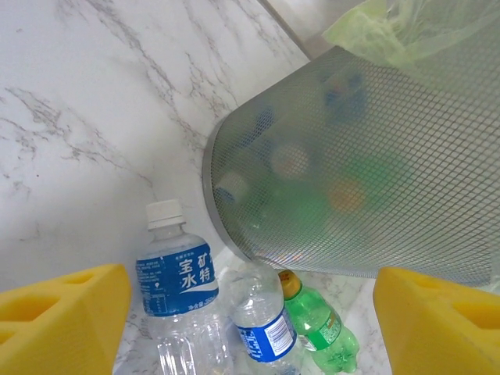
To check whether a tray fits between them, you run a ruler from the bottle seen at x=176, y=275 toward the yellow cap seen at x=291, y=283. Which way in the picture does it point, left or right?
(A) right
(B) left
(A)
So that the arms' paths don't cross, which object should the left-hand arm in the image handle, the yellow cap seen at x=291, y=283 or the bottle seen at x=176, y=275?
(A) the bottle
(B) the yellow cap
(A)
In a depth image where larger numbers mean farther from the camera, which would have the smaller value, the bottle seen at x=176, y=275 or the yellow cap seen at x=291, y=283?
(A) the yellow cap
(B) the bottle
(B)
